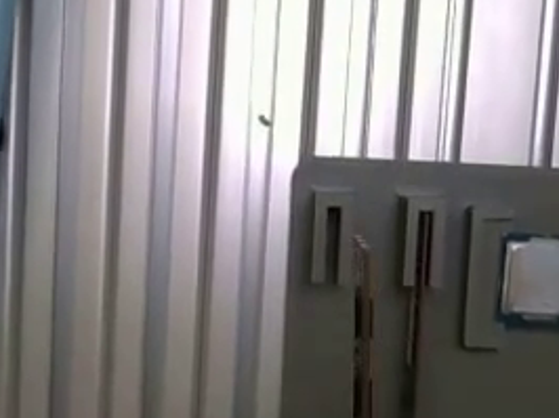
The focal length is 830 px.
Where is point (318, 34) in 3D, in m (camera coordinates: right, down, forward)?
(0.016, -0.072, 0.350)

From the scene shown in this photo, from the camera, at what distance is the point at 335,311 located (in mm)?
346

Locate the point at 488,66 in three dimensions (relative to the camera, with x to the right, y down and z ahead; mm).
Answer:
(88, -60, 350)

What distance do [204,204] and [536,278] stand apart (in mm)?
141

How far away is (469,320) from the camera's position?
0.338 meters

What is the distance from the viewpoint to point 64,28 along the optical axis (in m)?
0.350

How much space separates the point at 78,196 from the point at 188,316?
68 mm

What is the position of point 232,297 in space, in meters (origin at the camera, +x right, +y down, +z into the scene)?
(-0.020, 0.038, 0.354)

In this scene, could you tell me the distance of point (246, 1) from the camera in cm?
34.9

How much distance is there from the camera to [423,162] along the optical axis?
1.134 feet

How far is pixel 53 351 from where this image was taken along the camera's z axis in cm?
35.5

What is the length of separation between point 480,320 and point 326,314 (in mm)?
64

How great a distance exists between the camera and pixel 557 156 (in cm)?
35.1

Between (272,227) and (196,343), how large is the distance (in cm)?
5.9

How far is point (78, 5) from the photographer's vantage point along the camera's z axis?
35.1cm

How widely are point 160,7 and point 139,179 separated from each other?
72 millimetres

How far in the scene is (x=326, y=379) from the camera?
13.70 inches

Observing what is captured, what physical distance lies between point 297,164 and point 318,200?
22 mm
